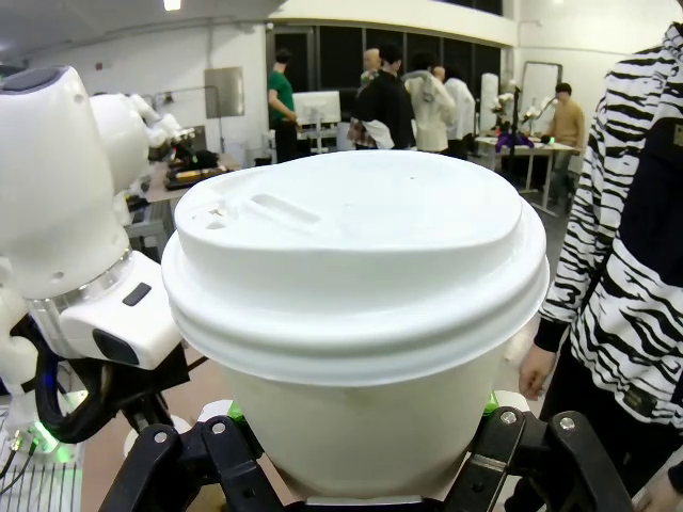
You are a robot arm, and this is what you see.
> Distance of point (93, 341) from the lens? Tell me briefly.
Somewhere near 0.6 feet.
> How far does point (145, 63) lie from the point of view of this shot? Tell me briefly.
It's 15.0 feet away.
> Taking depth into account, what's the distance between point (553, 217) and point (171, 131)? Tell me briefly.
approx 12.6 feet
> Please report the distance between the lens and point (171, 131). Tell me briefly.
It's 6.3 feet away.
> How far does the camera sit from point (106, 63)? Tell me briefly.
Roughly 14.2 feet.
> How far from the camera would you say point (553, 217) is? Tell me briefly.
Somewhere near 12.7 feet.
> I need the actual distance from point (106, 63) to point (324, 22), not the on-screen one. Tell me briefly.
It comes to 10.9 feet.
